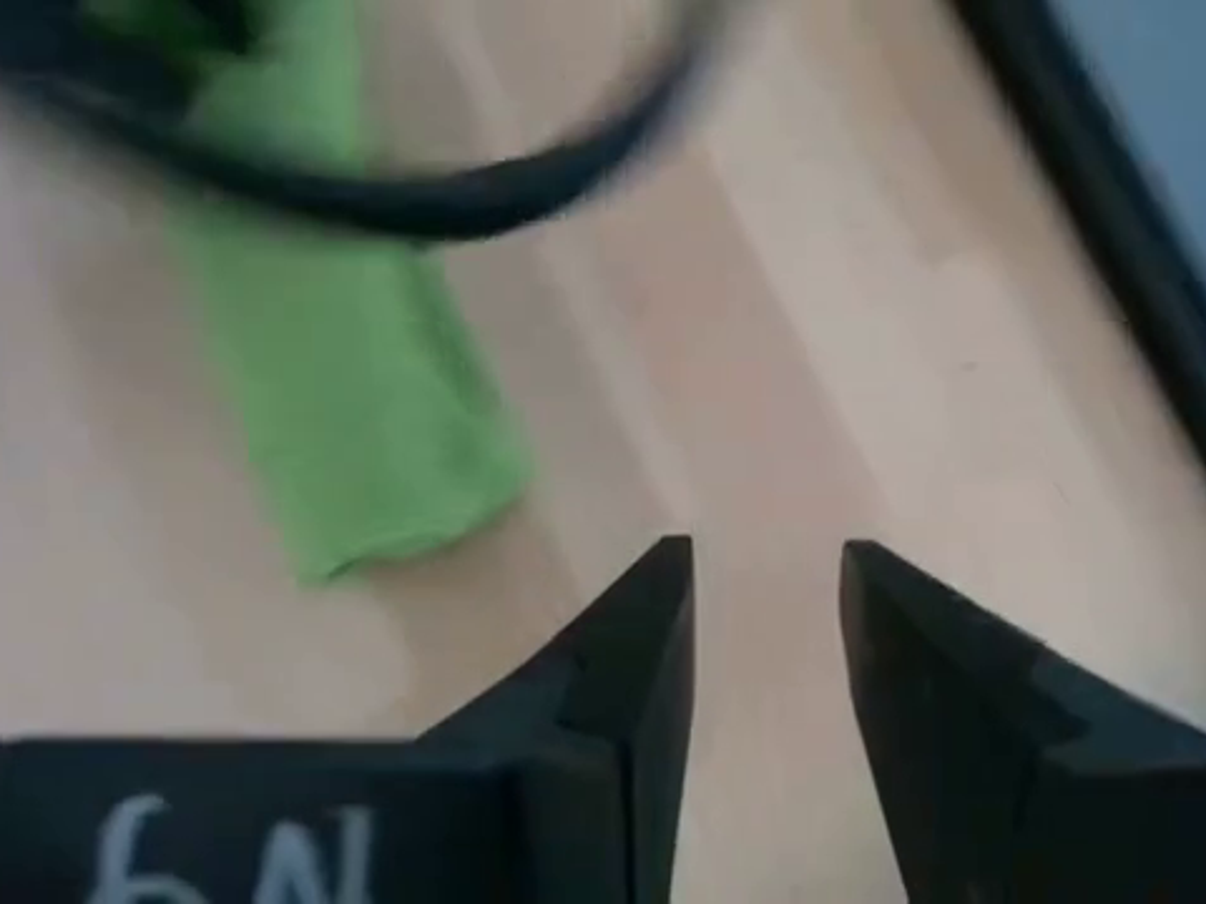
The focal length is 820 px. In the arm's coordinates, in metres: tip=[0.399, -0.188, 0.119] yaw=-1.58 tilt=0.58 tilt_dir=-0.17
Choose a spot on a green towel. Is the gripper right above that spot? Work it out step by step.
Green towel: at (380, 438)
Spot straight below the gripper: (675, 610)
Error right in the picture ≈ -0.084 m
Error up in the picture ≈ 0.046 m
Picture right, in the arm's axes = (cos(yaw), sin(yaw)) = (cos(-1.58), sin(-1.58)) = (-0.009, -1.000)
Picture up, in the arm's axes = (-sin(yaw), cos(yaw)) = (1.000, -0.009)
Move = error right × picture right + error up × picture up = -0.084 × (-0.009, -1.000) + 0.046 × (1.000, -0.009) = (0.047, 0.084) m
New position = tip + move = (0.399, -0.188) + (0.047, 0.084) = (0.446, -0.104) m
Distance to move = √(0.047² + 0.084²) = 0.096 m
Lined up (within 0.02 m)? 0.096 ≥ 0.02, so no
